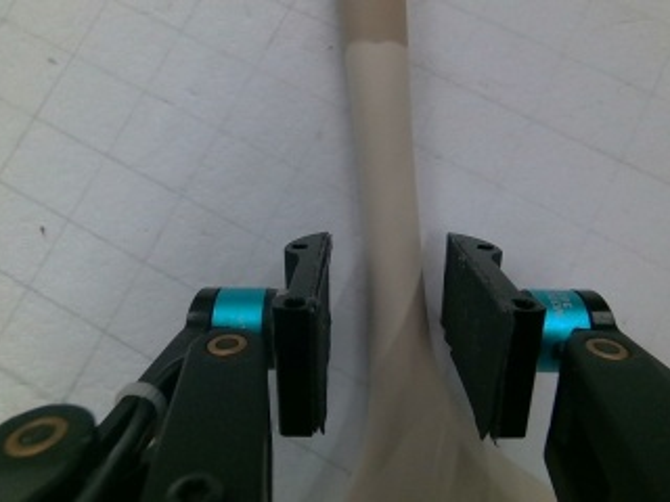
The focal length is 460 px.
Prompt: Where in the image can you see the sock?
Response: Not found.

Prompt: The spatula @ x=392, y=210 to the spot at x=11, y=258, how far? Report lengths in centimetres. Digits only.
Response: 10.0

